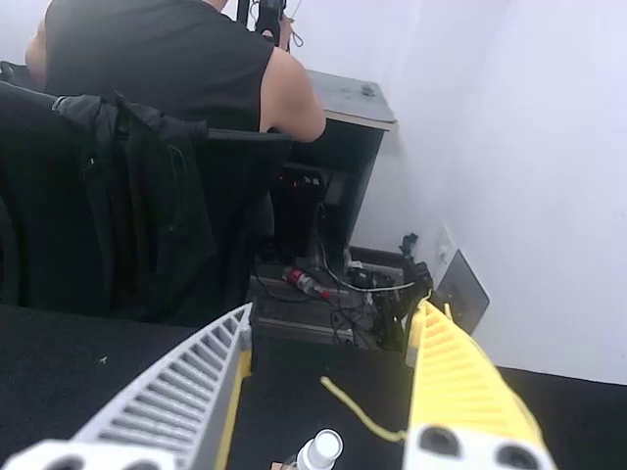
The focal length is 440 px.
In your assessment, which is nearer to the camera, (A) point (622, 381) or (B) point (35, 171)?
(B) point (35, 171)

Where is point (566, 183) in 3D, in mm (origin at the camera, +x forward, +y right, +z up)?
(974, 578, 101)

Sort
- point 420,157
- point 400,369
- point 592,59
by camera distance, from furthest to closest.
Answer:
point 420,157
point 592,59
point 400,369

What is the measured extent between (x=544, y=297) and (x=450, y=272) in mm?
455

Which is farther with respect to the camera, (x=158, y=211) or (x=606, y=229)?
(x=606, y=229)

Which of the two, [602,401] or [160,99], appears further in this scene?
[160,99]

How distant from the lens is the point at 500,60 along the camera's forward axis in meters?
1.307

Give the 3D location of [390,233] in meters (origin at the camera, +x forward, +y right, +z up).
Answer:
(1.748, 0.348, -0.016)

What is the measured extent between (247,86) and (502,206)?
0.802 m

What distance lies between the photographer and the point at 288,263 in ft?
5.897

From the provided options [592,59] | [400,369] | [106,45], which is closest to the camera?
[400,369]

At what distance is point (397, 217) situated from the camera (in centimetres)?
170.8

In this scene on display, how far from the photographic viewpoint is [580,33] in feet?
3.229

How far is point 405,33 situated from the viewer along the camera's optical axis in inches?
58.23

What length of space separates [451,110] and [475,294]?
0.615 m

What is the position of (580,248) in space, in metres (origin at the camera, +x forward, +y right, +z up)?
(0.911, 0.569, -0.038)

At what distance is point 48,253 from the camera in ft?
2.217

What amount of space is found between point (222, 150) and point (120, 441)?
0.591m

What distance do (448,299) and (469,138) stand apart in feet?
1.717

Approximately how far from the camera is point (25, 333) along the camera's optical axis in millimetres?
484

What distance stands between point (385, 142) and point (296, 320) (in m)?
0.708

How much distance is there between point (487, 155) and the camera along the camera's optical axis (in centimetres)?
131.4

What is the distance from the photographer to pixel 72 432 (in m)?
0.386
